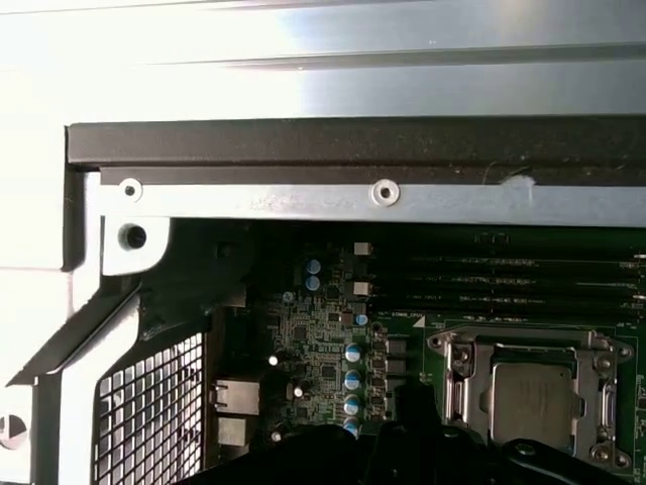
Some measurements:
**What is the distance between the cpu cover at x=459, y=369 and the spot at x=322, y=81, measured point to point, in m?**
Looks like 0.182 meters.

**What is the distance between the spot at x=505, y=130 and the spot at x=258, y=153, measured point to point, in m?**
Looks like 0.044 meters.

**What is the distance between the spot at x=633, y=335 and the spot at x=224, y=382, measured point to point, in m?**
Looks like 0.210 meters.

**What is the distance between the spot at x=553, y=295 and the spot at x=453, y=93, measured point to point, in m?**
Looks like 0.124 meters.

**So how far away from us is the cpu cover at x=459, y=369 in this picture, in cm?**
The depth is 21.1 centimeters.

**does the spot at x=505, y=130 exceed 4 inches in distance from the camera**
no

